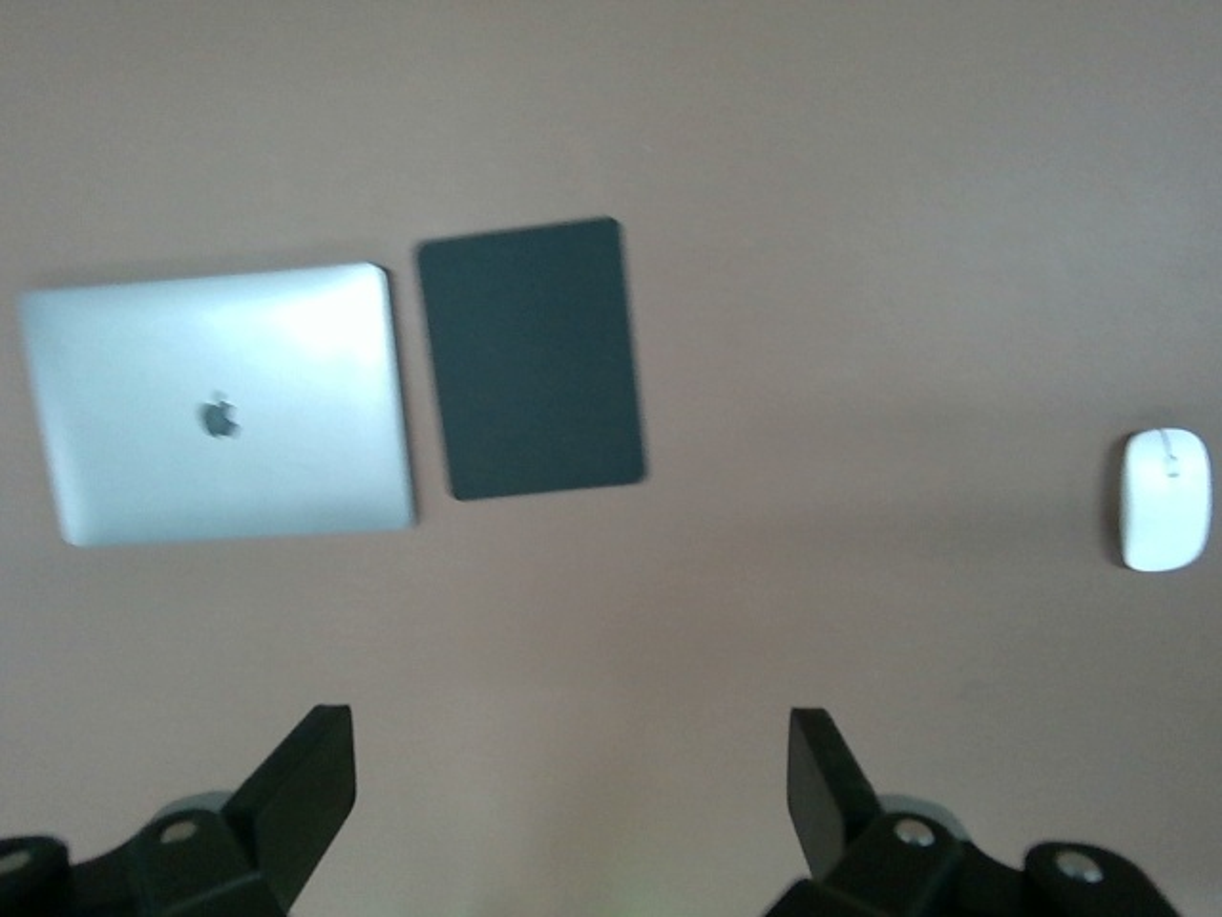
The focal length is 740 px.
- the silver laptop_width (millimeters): 212
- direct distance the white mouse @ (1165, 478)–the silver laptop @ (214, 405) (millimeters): 746
